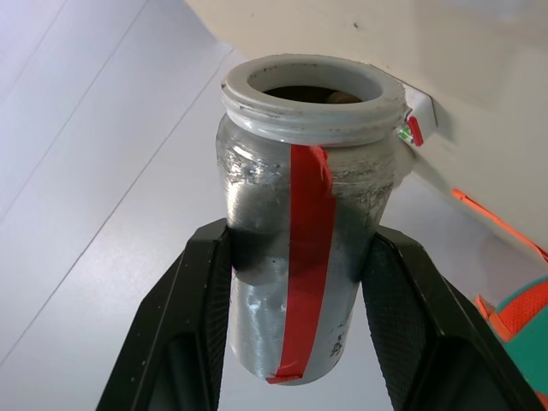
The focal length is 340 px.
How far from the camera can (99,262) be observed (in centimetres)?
68.8

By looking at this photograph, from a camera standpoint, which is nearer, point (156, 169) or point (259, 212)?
point (259, 212)

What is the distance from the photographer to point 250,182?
74mm

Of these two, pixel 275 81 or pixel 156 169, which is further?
pixel 156 169

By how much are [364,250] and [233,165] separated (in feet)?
0.129

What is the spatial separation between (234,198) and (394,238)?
1.60 inches

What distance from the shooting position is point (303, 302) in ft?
0.291

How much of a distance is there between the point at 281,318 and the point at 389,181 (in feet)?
0.152

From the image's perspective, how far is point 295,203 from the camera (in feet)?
0.236

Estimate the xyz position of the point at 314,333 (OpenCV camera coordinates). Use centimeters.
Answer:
(1.2, 3.7, 9.7)

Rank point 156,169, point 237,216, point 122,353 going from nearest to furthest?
point 122,353, point 237,216, point 156,169

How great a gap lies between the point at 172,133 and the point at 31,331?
51.3 centimetres

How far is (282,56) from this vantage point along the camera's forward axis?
8.6cm

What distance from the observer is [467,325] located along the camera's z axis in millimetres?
61

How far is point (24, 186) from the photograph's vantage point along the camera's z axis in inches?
30.96

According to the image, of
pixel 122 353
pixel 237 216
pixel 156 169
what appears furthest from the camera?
pixel 156 169

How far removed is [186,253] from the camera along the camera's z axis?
0.254 ft

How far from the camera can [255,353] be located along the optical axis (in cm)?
10.5

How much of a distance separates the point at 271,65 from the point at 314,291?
2.28 inches

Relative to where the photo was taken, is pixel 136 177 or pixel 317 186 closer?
pixel 317 186

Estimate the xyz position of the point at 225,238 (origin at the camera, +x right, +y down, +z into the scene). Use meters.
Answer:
(-0.012, 0.008, 0.086)

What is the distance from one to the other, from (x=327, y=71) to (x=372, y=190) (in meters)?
0.034

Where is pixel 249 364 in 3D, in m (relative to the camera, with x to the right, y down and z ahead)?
(-0.008, 0.052, 0.111)
